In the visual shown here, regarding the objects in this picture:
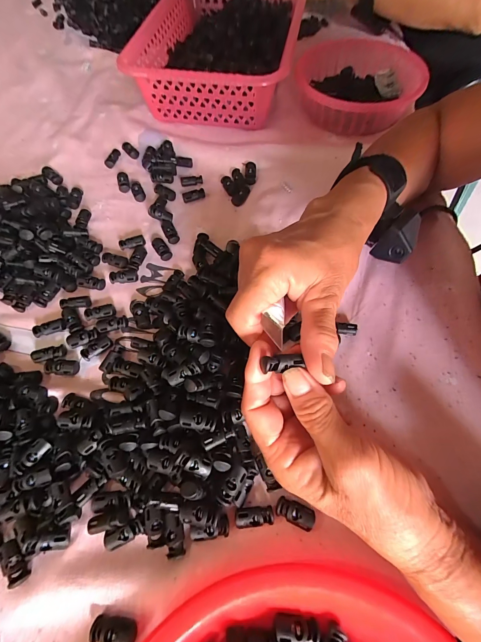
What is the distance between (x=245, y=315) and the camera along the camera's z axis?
7.47 inches

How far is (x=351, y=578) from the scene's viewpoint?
0.597 ft

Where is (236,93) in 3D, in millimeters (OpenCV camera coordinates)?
(-5, -279, 360)

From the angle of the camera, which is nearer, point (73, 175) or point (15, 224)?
point (15, 224)

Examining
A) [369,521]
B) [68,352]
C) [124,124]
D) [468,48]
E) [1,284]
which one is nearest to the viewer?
[369,521]

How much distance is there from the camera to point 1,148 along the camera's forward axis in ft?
1.357

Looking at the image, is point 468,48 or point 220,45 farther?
point 468,48

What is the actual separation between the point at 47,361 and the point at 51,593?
17.0cm

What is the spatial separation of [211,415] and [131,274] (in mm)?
174

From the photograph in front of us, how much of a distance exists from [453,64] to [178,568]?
80.7 cm

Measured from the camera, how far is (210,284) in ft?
0.926

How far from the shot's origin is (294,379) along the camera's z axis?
18.0cm

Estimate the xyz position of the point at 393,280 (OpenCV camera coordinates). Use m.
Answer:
(0.157, -0.042, 0.303)

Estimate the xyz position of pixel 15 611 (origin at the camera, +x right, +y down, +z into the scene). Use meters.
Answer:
(-0.148, 0.192, 0.194)

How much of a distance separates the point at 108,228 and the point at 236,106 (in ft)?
0.750

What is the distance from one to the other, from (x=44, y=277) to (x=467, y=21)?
2.221 feet

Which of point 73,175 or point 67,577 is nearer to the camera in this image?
point 67,577

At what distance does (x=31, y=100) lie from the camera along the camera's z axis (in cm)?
46.2

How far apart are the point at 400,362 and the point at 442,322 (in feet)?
0.198

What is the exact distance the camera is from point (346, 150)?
380 millimetres

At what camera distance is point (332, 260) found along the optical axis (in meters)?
0.202

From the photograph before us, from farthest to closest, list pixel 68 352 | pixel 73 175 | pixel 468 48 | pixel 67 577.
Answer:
pixel 468 48 > pixel 73 175 > pixel 68 352 > pixel 67 577

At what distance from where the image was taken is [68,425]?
231mm
